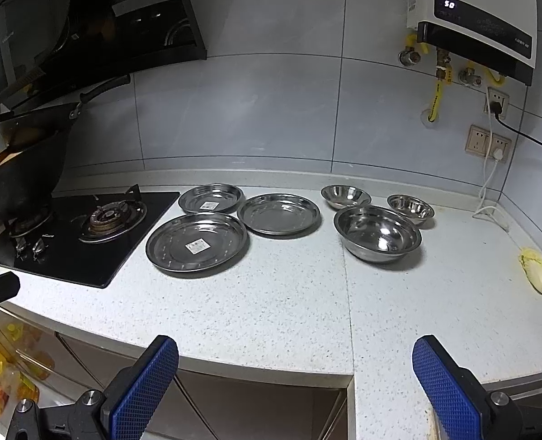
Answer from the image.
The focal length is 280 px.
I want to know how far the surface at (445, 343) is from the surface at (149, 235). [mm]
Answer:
581 mm
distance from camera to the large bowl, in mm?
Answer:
527 mm
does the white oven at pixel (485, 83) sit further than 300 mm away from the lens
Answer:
white oven not visible
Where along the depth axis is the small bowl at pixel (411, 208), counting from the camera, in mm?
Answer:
608 mm
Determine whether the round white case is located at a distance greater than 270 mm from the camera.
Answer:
no round white case visible
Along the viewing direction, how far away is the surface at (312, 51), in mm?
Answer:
545 mm
